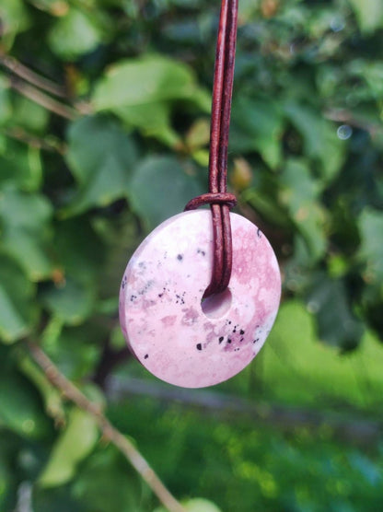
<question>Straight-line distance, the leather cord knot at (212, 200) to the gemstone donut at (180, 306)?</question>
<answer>18 mm</answer>
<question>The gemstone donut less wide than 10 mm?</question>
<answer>no</answer>
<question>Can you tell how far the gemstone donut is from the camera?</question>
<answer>158 mm</answer>
